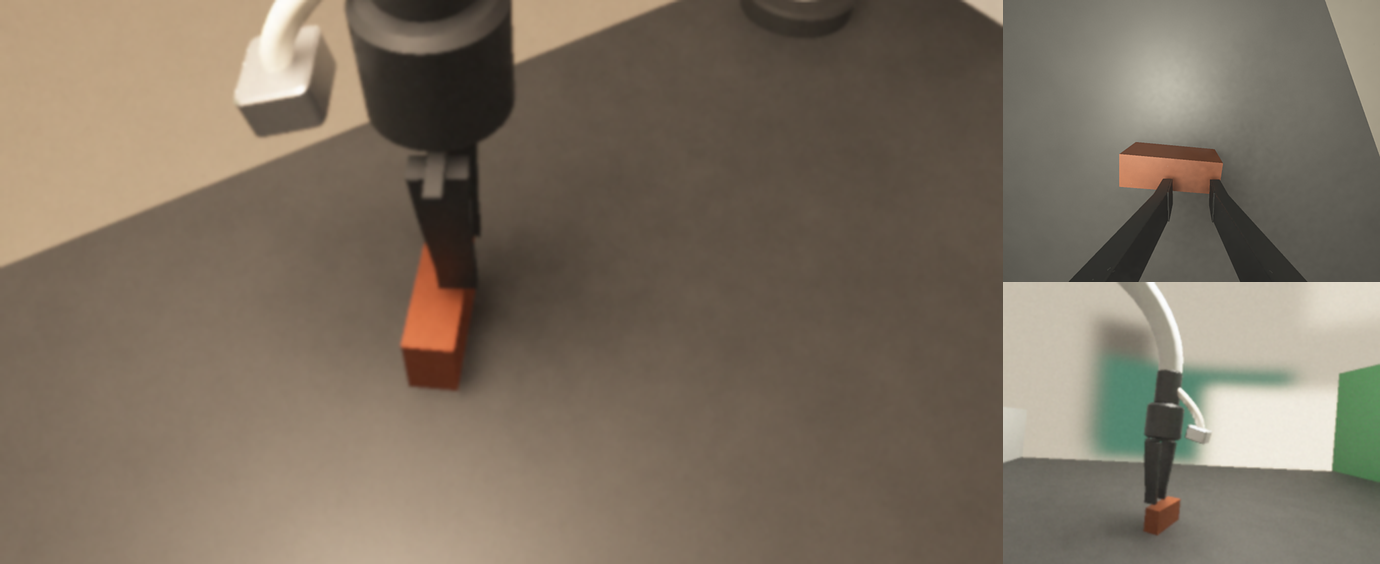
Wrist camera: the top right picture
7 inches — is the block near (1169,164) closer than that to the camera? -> yes
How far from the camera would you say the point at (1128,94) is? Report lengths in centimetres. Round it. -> 16
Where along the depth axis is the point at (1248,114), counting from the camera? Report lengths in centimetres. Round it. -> 16
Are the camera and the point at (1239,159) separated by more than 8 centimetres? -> yes
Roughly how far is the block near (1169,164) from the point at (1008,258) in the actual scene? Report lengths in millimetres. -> 252
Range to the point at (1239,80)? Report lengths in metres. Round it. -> 0.16
